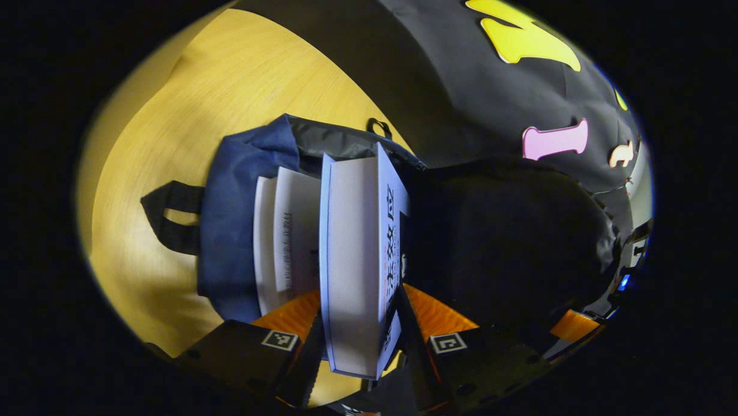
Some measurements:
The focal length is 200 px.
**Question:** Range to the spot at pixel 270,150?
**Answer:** roughly 15.7 cm

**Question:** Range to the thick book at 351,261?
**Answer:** roughly 9.0 cm

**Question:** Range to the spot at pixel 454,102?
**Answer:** roughly 34.0 cm

